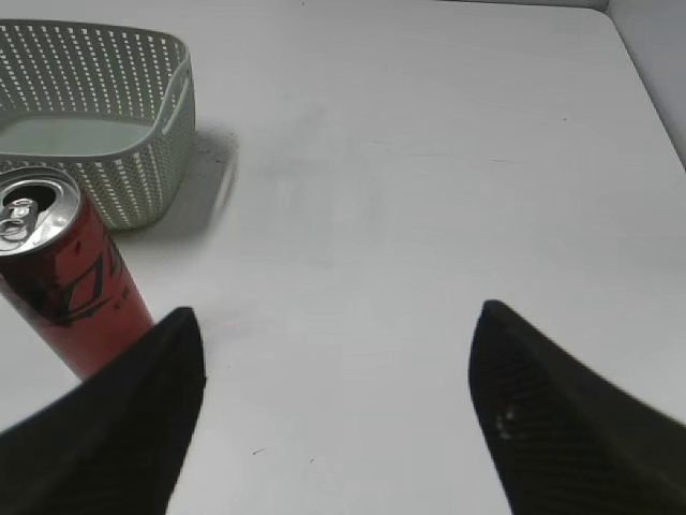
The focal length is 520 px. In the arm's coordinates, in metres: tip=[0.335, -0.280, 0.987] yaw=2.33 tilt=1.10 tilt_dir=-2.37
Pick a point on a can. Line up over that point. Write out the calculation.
Can: at (65, 278)
Where the gripper would land: below the image
Gap right in the image ≈ -0.125 m
Gap up in the image ≈ 0.082 m
Image right, in the arm's axes = (cos(yaw), sin(yaw)) = (cos(2.33), sin(2.33)) = (-0.688, 0.725)
Image up, in the arm's axes = (-sin(yaw), cos(yaw)) = (-0.725, -0.688)
Move = gap right × image right + gap up × image up = -0.125 × (-0.688, 0.725) + 0.082 × (-0.725, -0.688) = (0.027, -0.147) m
New position = tip + move = (0.335, -0.280) + (0.027, -0.147) = (0.362, -0.427) m
Distance to move = √(0.027² + (-0.147)²) = 0.149 m
Already lined up (within 0.02 m)? 0.149 ≥ 0.02, so no
